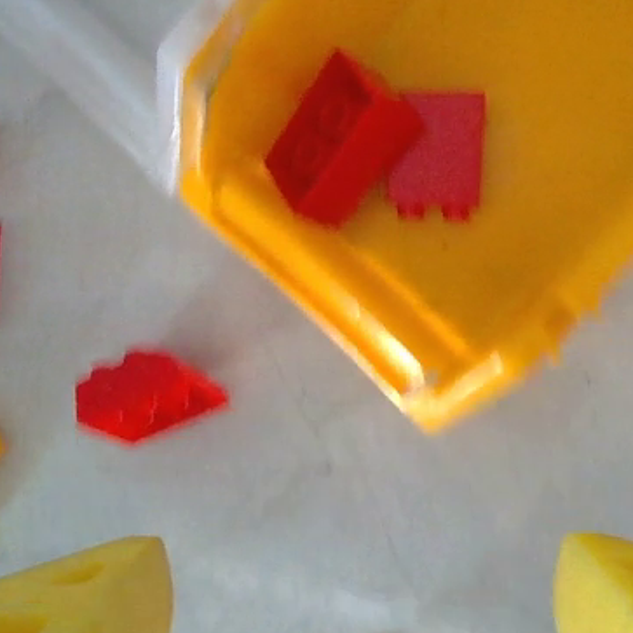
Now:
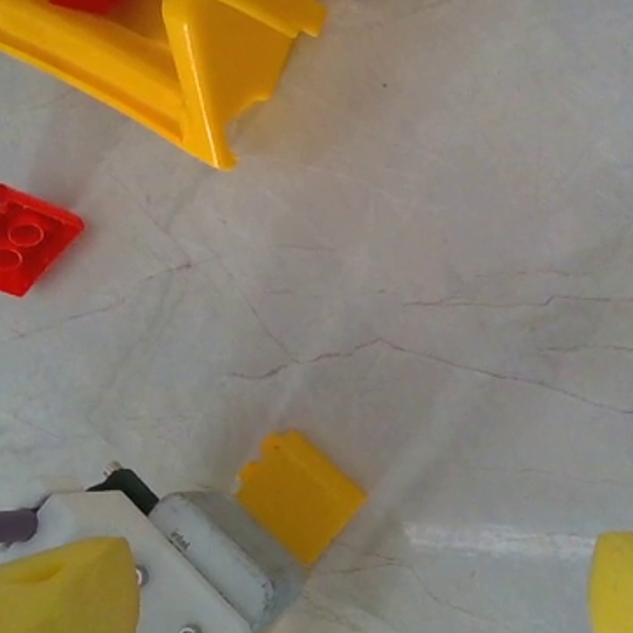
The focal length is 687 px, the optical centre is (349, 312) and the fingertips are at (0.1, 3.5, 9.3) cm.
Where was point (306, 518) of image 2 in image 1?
out of view
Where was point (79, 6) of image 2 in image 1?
[316, 216]
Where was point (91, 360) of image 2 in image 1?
[187, 522]
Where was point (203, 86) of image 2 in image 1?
[479, 396]
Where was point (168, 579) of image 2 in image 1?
out of view
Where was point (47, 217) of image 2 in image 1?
[197, 388]
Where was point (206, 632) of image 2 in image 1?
out of view
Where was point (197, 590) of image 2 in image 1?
out of view
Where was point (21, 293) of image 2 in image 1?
[132, 441]
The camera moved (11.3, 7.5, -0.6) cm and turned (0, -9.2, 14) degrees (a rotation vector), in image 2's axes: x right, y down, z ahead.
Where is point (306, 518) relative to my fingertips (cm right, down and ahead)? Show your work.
Match in image 1: out of view, so can't triangulate
Depth by eye: about 25.1 cm
Right of the camera = (x - centre x) * depth / focal length = (306 - 349) * 25.1 / 687 = -1.6 cm
Down from the camera = (y - centre y) * depth / focal length = (518 - 312) * 25.1 / 687 = 7.5 cm
Offset = (right, down, depth) - fingertips = (-1.6, 7.5, 25.1) - (0.1, 3.5, 9.3) = (-1.7, 4.0, 15.8) cm
Between the fingers? no
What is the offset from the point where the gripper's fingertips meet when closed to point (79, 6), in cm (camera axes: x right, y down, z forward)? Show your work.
Match in image 1: (316, 216)
Lens distortion: small
With the camera's turn undone = (316, 216) rotated by (0, 9.2, -14) degrees = (403, 213)
Parallax in x = 403 - 79 = 324 px
Pixels from centre = 403 - 349 = 54 px
Depth = (focal length * move right - pixels from centre * move ahead) / parallax = (687 * 11.3 - 54 * (-0.6)) / 324 = (7763.1 - (-32.4)) / 324 = 7795.5 / 324 = 24.1 cm
Right of the camera = (x - centre x) * depth / focal length = (79 - 349) * 24.1 / 687 = -9.5 cm
Down from the camera = (y - centre y) * depth / focal length = (6 - 312) * 24.1 / 687 = -10.7 cm
Offset = (right, down, depth) - fingertips = (-9.5, -10.7, 24.1) - (0.1, 3.5, 9.3) = (-9.6, -14.2, 14.8) cm
Between the fingers? no
